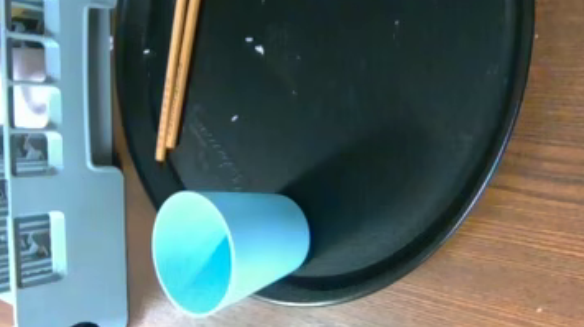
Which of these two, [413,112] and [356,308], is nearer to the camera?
[413,112]

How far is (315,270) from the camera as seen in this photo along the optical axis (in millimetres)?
375

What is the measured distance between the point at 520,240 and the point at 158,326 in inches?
13.99

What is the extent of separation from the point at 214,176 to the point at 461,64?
224mm

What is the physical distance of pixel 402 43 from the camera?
0.320 metres

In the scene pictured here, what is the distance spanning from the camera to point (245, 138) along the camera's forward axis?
413mm

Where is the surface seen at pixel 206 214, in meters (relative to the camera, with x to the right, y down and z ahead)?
(-0.056, 0.034, 0.361)

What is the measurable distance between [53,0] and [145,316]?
298mm

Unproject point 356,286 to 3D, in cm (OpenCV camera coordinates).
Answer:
(4.2, 7.9, 34.2)

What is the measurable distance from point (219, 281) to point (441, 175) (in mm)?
161

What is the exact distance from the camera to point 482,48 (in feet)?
0.941

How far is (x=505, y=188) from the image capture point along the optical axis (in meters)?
0.287

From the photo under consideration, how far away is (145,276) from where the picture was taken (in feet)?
1.711

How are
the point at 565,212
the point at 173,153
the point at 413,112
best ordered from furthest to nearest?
the point at 173,153, the point at 413,112, the point at 565,212

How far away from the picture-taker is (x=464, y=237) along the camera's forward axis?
0.305m

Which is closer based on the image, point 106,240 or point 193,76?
point 193,76

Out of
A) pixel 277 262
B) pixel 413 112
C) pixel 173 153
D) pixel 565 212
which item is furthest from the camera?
pixel 173 153

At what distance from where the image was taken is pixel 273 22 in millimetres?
387

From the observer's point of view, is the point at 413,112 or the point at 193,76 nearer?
the point at 413,112

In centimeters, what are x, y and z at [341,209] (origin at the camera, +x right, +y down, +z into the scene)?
(3.4, 3.1, 35.8)

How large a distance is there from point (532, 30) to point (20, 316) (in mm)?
453

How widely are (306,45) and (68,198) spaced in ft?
0.879

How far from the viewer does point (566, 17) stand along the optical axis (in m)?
0.261
